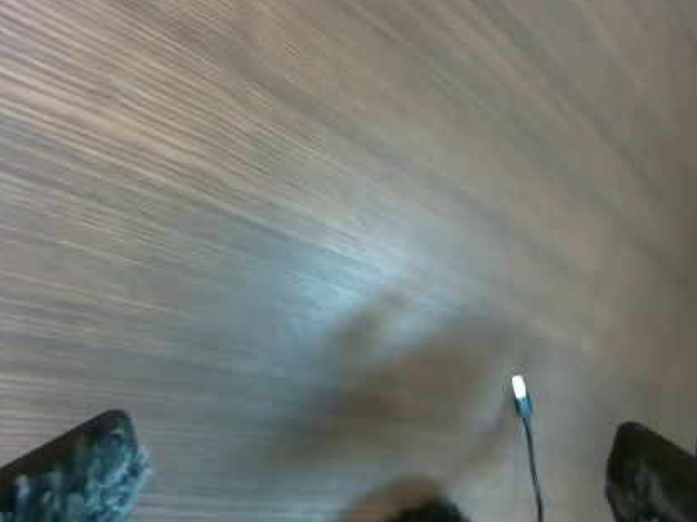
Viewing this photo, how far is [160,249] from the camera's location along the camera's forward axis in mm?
216

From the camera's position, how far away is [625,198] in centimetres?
42.2

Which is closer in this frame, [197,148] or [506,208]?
[197,148]

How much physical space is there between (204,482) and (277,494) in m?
0.042

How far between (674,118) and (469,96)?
0.260 metres

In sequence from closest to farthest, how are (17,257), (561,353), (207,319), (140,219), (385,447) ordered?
(17,257)
(140,219)
(207,319)
(385,447)
(561,353)

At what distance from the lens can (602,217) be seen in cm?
40.6

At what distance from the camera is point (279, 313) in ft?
0.833

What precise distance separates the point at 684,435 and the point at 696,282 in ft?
0.627

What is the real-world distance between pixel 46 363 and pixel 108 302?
2.9 centimetres

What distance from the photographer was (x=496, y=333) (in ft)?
1.161

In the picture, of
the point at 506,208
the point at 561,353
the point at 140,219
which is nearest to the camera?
the point at 140,219

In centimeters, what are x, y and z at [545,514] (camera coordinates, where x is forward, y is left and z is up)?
(44.2, -16.2, -21.0)

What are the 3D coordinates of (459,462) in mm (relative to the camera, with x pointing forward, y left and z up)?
(357, -73, -133)

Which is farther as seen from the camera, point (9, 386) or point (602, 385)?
point (602, 385)

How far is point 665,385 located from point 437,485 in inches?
13.10

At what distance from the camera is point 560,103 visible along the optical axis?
0.348m

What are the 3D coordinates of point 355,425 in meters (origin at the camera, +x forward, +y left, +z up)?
(0.295, -0.004, -0.088)

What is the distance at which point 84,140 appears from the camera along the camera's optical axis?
193 mm

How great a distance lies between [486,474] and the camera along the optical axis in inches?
14.91

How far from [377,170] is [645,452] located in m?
0.206

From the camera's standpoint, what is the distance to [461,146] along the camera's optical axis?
0.302 m
